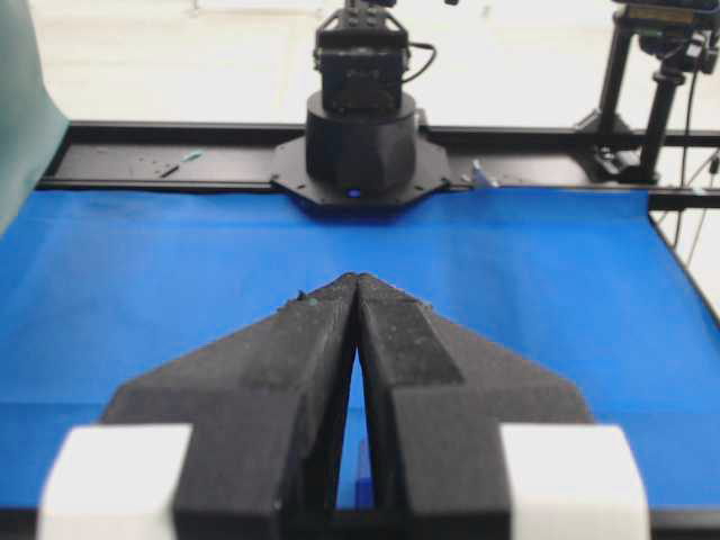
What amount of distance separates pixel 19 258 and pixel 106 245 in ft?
0.26

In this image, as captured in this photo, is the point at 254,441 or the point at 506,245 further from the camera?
the point at 506,245

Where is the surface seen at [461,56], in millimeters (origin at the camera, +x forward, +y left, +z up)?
(2964, -475, 865)

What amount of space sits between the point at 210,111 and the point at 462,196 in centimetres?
213.2

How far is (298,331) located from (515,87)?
270.1cm

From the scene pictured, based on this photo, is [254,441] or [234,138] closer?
[254,441]

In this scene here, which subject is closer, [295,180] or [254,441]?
[254,441]

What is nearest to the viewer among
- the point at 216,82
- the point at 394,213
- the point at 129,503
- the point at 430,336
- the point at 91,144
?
the point at 129,503

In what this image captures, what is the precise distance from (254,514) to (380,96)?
69.0 cm

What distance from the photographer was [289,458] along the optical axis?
85 mm

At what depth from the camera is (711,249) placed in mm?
700

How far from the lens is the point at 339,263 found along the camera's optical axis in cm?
66.7

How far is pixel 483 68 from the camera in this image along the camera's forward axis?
9.302 ft

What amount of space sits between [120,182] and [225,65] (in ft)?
8.31

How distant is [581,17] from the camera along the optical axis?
3482 millimetres

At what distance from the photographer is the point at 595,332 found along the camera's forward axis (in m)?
0.58

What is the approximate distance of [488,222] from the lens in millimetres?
733

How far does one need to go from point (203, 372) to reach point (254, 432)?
17 mm

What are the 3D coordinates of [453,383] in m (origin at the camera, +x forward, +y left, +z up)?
(0.094, -0.014, -0.015)

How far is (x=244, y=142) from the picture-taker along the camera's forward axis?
0.90 metres

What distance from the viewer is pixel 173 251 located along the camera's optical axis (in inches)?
26.88

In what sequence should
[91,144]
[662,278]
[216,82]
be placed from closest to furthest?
[662,278] < [91,144] < [216,82]

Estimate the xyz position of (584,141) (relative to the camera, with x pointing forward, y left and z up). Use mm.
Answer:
(904, -300, 157)
